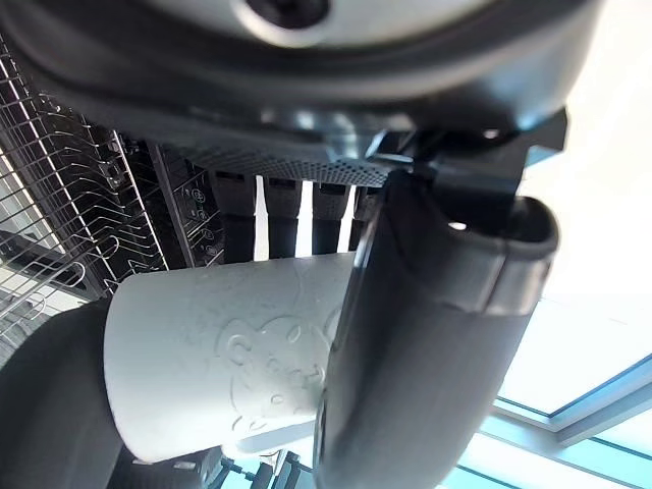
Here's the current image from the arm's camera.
The surface at [237, 417] appears at a camera distance of 0.10 m.
The surface at [322, 425] appears at a camera distance of 0.09 m.
The surface at [383, 437] appears at a camera distance of 0.07 m.
The surface at [68, 410] appears at a camera distance of 0.09 m.
The surface at [301, 373] appears at a camera distance of 0.10 m.
